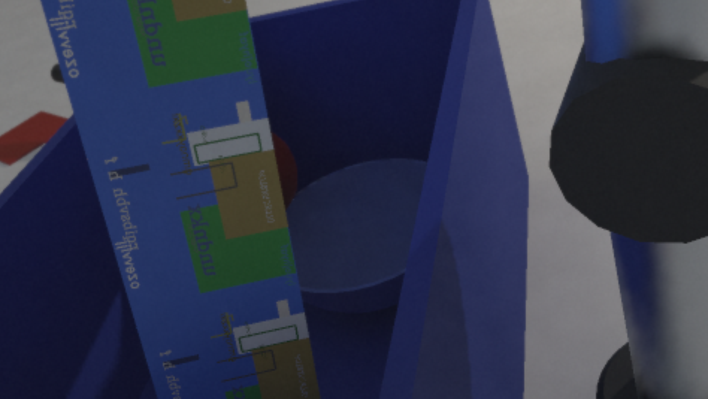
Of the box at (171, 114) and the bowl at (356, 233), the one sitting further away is the bowl.
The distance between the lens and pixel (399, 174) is 586 millimeters.
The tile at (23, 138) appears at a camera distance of 963 millimeters.
